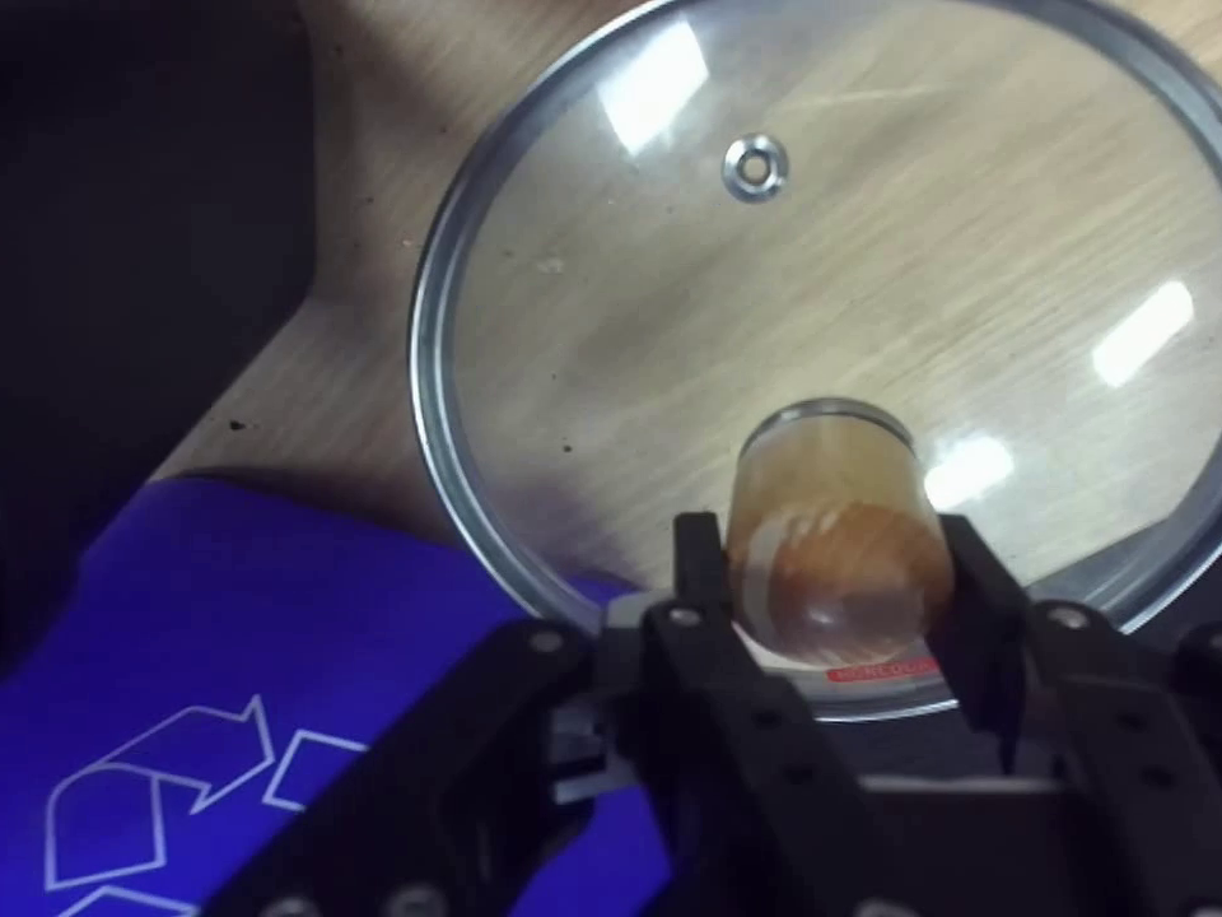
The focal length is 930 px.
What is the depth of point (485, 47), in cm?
25.3
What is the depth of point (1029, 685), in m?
0.119
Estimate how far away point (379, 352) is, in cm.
30.7
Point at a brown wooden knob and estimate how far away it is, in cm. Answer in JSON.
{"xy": [838, 511], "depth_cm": 14.7}
